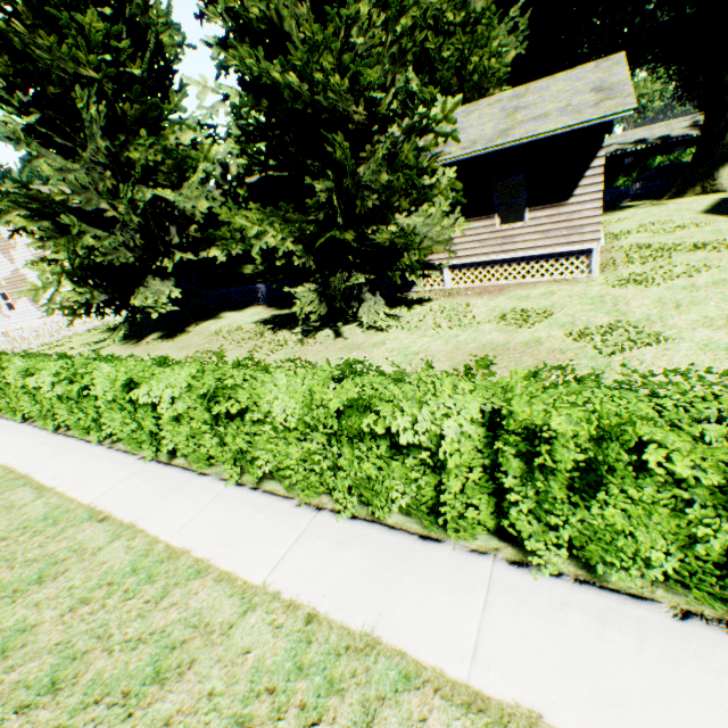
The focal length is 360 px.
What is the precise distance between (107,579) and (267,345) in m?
8.77

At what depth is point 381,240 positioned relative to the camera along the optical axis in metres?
10.4

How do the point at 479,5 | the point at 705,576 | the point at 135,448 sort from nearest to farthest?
the point at 705,576 → the point at 135,448 → the point at 479,5

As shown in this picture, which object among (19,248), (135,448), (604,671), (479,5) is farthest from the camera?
(19,248)

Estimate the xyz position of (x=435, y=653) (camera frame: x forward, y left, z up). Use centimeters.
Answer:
(304, -59, -242)

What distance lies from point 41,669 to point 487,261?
47.1 ft

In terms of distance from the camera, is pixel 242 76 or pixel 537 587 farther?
pixel 242 76

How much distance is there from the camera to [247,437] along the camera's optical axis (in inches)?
199

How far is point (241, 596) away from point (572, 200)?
13.3 metres

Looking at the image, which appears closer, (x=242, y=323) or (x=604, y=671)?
(x=604, y=671)

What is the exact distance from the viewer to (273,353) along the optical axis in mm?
11586

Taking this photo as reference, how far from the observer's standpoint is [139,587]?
426cm

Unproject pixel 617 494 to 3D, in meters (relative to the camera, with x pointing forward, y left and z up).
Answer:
(2.90, -2.02, -1.04)

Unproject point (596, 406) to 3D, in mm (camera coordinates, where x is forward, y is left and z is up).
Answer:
(2895, -1850, -339)

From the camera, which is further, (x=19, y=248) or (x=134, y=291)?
(x=19, y=248)

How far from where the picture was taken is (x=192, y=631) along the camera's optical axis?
363 cm

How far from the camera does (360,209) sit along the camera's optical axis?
31.8ft

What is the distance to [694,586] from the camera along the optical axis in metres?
3.17

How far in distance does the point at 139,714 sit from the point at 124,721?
117 mm

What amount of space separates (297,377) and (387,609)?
2.91 m

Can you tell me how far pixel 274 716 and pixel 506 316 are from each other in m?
9.60

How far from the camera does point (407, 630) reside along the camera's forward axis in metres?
3.24

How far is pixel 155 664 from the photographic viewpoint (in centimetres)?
342
